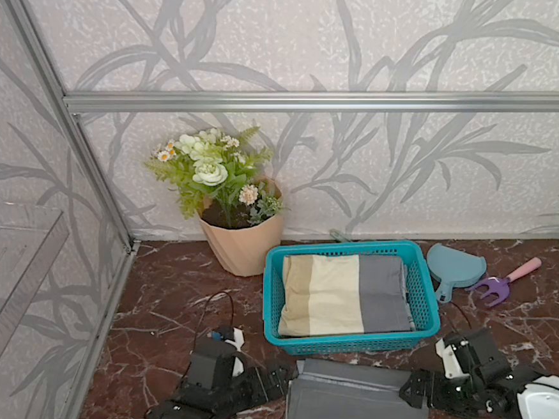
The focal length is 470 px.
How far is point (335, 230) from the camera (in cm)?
125.9
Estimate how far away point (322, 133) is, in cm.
104.7
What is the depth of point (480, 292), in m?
1.126
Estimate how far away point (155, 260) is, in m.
1.197
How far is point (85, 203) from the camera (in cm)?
109.0
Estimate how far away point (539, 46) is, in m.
0.904
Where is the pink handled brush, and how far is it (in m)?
(533, 264), 1.166 m
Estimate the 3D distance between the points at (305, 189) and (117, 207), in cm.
47.6
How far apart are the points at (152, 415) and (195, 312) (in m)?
0.491
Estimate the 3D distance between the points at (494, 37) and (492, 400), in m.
0.678
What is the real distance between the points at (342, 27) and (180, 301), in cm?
68.4
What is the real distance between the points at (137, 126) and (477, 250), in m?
0.861
